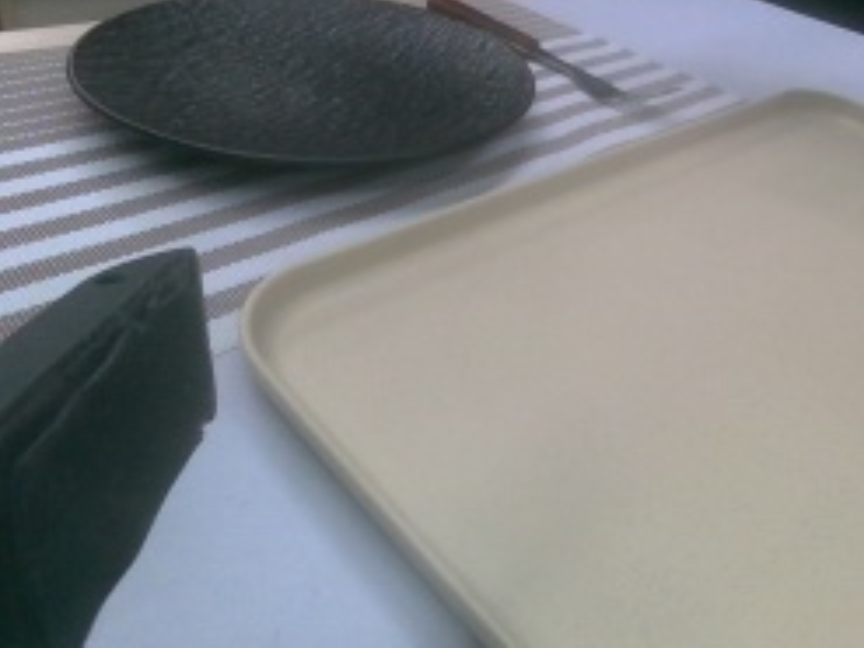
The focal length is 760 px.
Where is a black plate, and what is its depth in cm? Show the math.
Location: (285, 78)
Opposite edges: (71, 77), (529, 77)
Span in pixels = 529 - 71 = 458 px
True span ~ 20.3 cm
Depth = focal length * true span / span in pixels = 760 * 20.3 / 458 = 33.7 cm
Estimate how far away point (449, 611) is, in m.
0.163
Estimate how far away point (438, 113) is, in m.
0.354
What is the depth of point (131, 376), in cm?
7.1
